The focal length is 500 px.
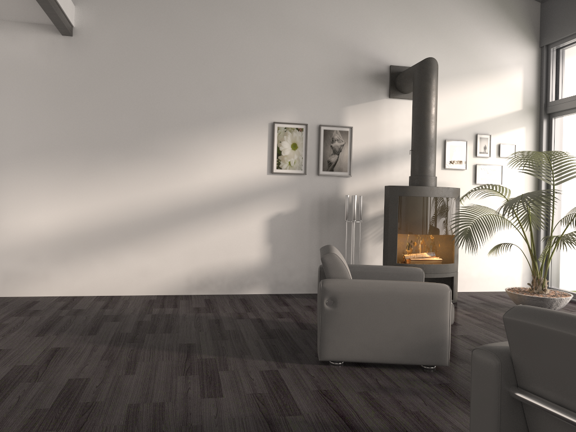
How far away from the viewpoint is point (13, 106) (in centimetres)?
504

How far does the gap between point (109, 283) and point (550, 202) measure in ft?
17.3

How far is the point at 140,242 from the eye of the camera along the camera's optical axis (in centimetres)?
529

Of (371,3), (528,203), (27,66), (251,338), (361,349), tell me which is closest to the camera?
(361,349)

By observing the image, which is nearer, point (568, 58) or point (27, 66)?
point (27, 66)

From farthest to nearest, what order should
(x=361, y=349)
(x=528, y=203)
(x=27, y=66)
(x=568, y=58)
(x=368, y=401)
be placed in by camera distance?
(x=568, y=58) → (x=27, y=66) → (x=528, y=203) → (x=361, y=349) → (x=368, y=401)

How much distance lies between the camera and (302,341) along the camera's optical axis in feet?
12.2

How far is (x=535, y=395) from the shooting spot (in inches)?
65.0

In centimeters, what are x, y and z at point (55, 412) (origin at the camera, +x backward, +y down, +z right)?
(-239, 103, -111)

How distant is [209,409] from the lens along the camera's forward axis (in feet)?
8.12

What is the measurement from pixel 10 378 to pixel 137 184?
2.74m

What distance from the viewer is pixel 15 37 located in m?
5.05

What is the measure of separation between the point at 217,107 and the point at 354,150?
163 centimetres

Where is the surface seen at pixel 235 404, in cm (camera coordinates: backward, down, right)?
(-255, 106, -27)

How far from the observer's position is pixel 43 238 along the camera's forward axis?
5.10 m

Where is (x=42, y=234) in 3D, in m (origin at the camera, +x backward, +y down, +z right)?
(-5.09, 0.39, -2.51)

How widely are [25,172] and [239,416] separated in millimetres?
3835

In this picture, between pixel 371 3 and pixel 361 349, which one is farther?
pixel 371 3

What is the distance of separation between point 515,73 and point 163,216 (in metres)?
4.61

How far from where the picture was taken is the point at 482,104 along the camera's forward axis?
612 cm

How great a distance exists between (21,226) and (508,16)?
6.13 metres

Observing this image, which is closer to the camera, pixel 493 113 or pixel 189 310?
pixel 189 310

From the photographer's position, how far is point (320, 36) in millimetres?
5704
